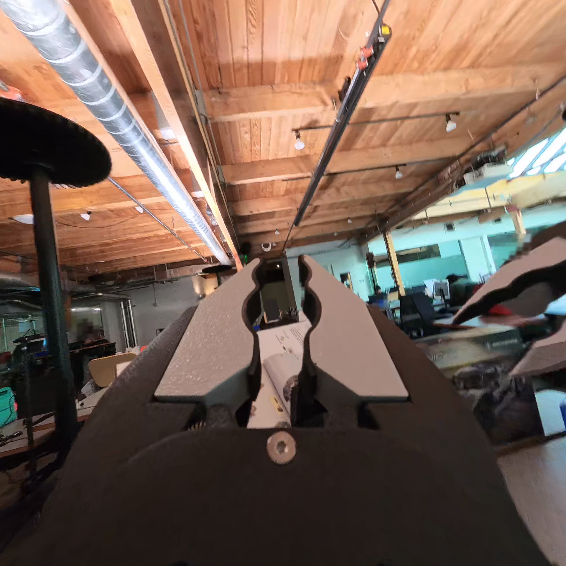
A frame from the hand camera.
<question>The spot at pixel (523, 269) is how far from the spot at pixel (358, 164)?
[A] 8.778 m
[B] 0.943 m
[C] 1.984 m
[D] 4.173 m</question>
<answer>D</answer>
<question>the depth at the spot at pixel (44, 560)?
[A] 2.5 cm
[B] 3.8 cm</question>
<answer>B</answer>
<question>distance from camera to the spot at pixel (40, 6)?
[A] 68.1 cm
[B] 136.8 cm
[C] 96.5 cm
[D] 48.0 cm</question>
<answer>C</answer>
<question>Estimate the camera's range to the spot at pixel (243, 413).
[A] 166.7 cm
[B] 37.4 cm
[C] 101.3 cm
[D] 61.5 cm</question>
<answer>B</answer>
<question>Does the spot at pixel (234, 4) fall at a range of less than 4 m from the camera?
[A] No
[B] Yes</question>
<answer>B</answer>
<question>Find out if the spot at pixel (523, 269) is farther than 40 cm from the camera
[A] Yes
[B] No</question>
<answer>B</answer>
